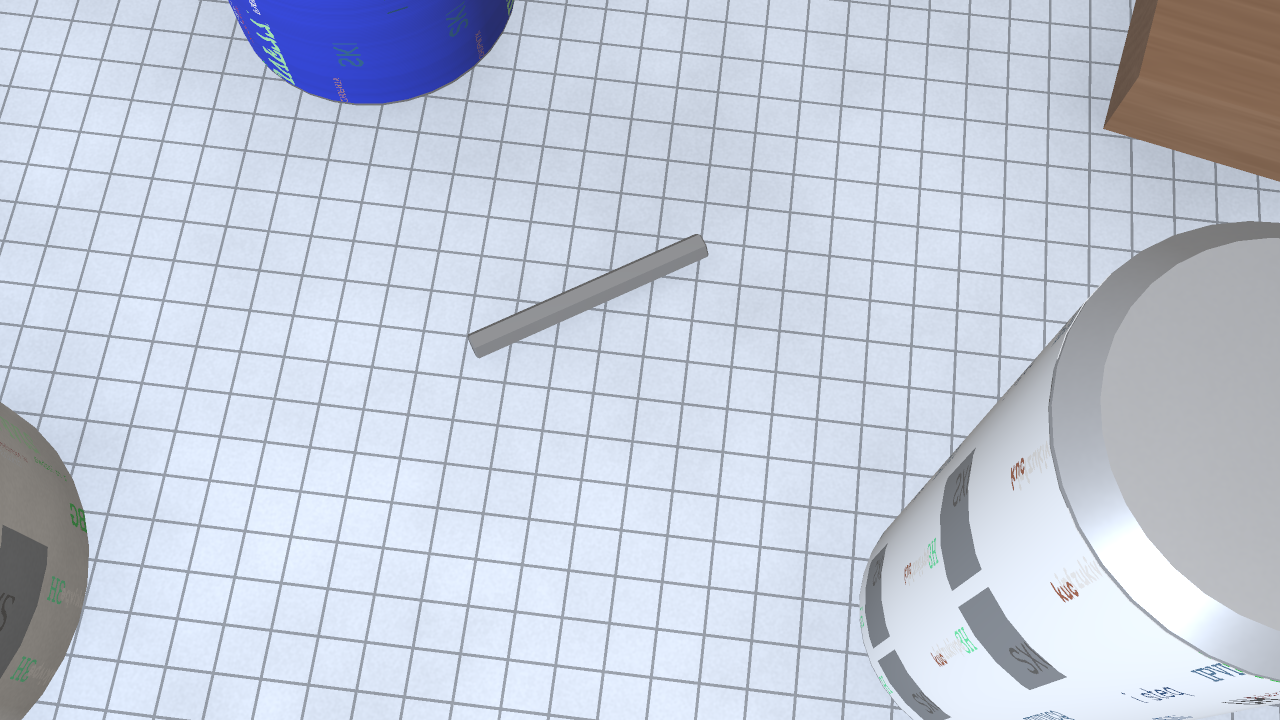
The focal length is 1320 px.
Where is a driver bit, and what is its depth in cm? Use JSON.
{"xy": [587, 295], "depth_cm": 28.4}
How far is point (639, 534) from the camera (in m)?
0.27
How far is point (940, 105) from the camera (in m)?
0.31
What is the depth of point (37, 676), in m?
0.25
